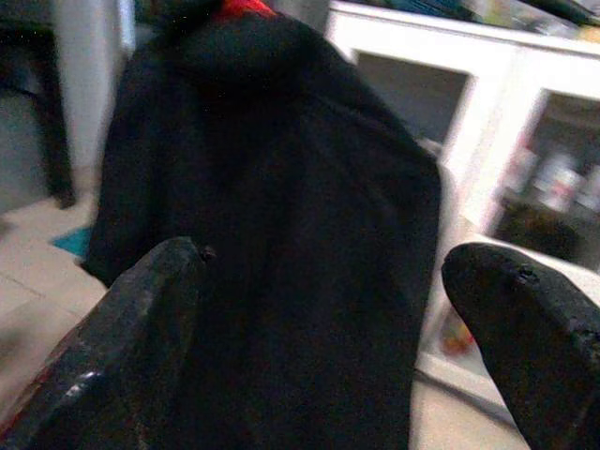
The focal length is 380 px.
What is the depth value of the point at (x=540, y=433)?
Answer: 7.0cm
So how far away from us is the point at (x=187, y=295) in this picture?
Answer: 8.6cm
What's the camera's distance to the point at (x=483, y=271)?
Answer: 8.5cm
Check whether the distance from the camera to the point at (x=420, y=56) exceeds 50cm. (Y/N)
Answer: Y
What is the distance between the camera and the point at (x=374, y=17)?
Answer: 70.9cm
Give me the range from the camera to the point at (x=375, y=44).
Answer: 72.7cm
